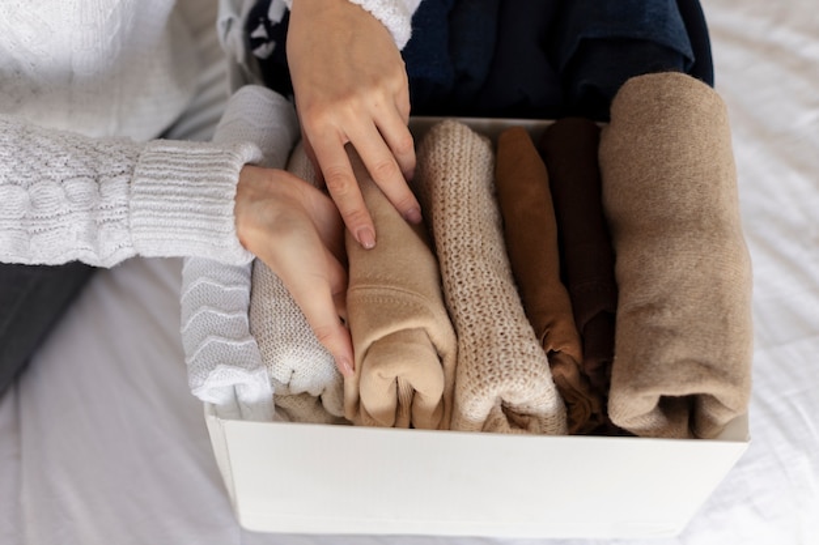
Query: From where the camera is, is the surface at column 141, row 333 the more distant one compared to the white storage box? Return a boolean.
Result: true
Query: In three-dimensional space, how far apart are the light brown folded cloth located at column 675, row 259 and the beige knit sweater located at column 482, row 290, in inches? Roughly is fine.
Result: ~5 inches
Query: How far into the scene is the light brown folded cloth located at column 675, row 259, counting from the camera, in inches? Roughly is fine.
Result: ~30 inches
